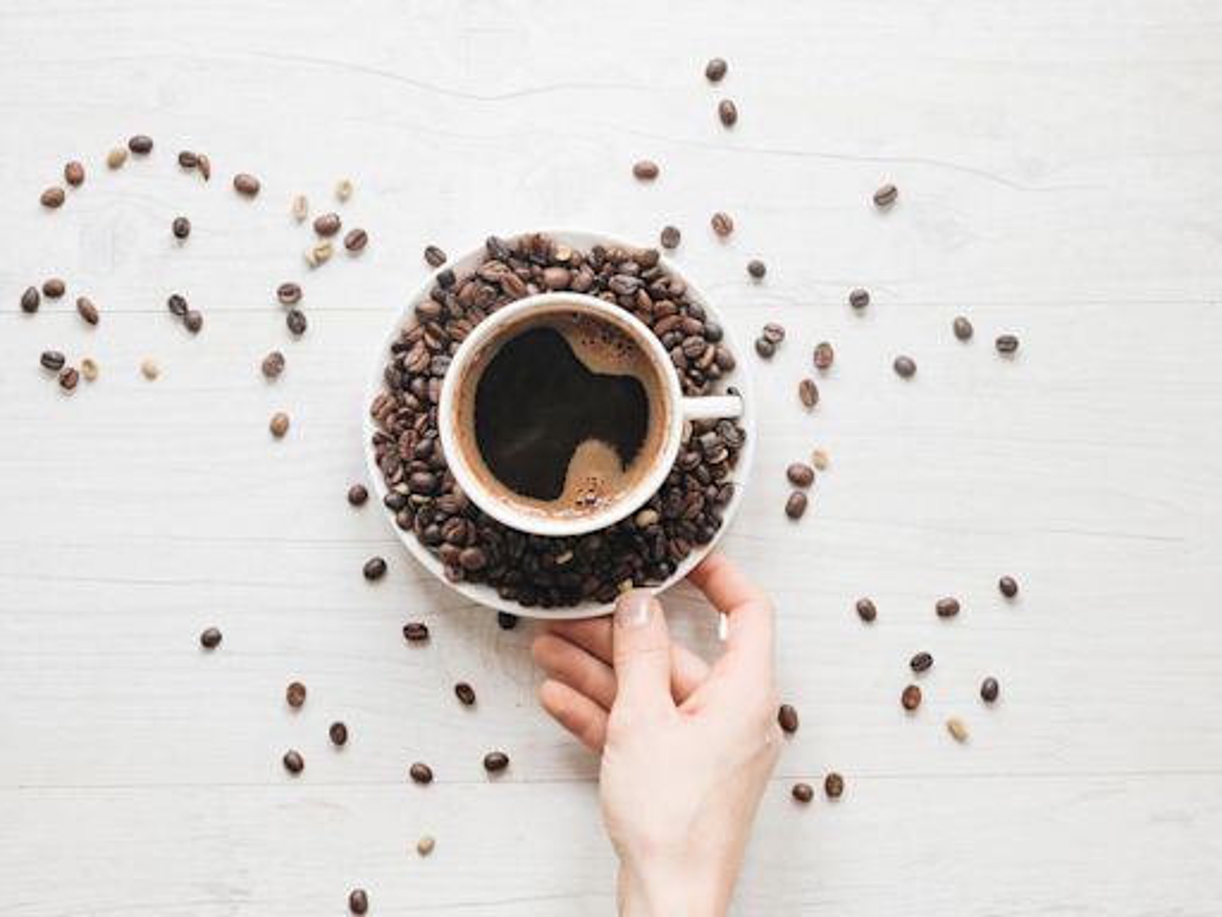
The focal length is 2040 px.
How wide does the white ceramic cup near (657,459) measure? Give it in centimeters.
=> The white ceramic cup near (657,459) has a width of 8.9 centimeters.
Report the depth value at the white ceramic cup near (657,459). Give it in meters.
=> Relative to the camera, the white ceramic cup near (657,459) sits at a depth of 0.762 meters.
